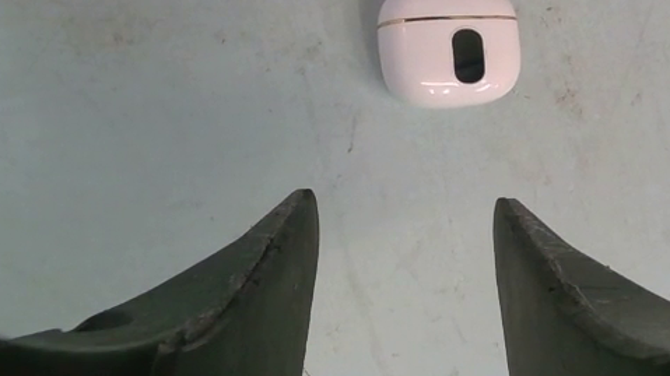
The Euclidean distance from the gripper fingertips to the white charging case located at <449, 52> is 75 millimetres.
